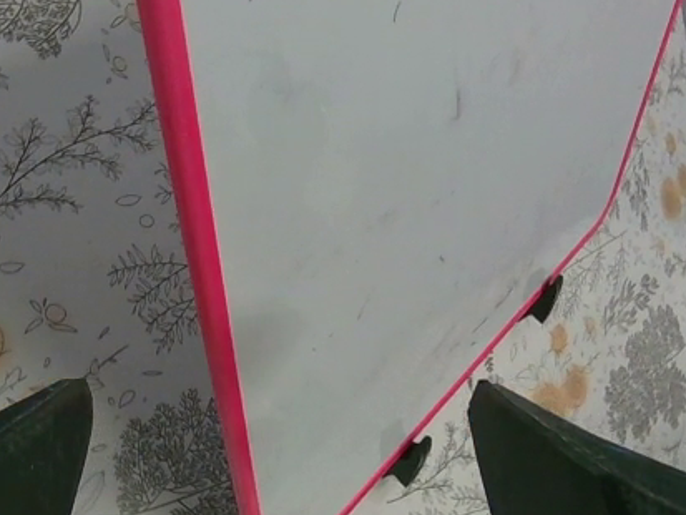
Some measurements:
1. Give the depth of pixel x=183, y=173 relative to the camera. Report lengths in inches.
5.1 inches
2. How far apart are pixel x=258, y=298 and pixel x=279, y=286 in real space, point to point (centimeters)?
0.8 centimeters
